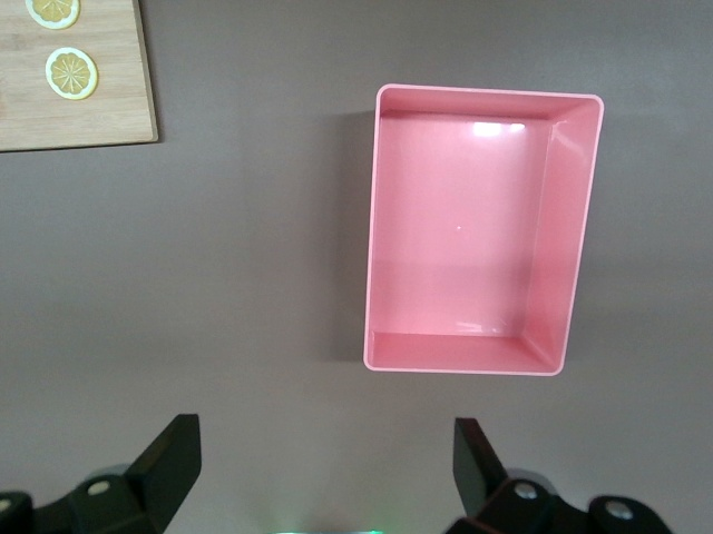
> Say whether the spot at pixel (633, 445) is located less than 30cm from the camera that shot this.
No.
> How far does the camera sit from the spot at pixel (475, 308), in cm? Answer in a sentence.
The spot at pixel (475, 308) appears at a camera distance of 60.2cm.
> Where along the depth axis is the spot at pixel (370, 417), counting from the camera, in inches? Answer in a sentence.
From where the picture was taken, the spot at pixel (370, 417) is about 25.1in away.
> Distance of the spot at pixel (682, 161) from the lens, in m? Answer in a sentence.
In camera coordinates, the spot at pixel (682, 161) has a depth of 0.560m.
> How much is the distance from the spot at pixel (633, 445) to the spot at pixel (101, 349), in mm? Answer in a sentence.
Measured in 3D, the distance from the spot at pixel (633, 445) to the spot at pixel (101, 349) is 800mm.
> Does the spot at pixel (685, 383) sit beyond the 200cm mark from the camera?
No.
